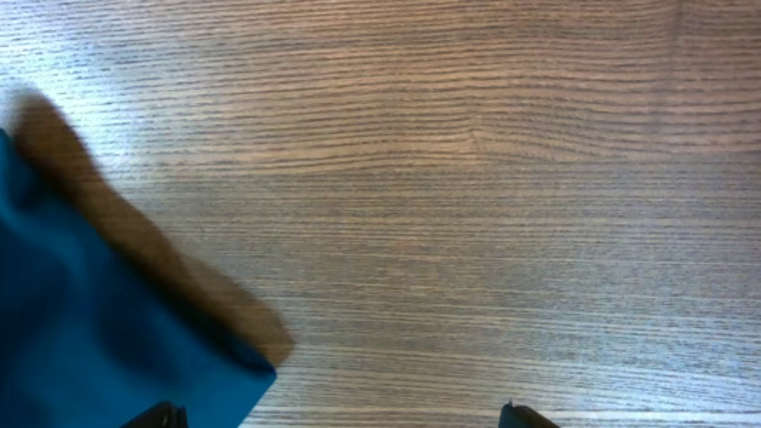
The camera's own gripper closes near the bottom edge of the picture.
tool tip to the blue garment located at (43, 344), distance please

205 millimetres

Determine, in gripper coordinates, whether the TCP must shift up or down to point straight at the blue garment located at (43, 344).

down

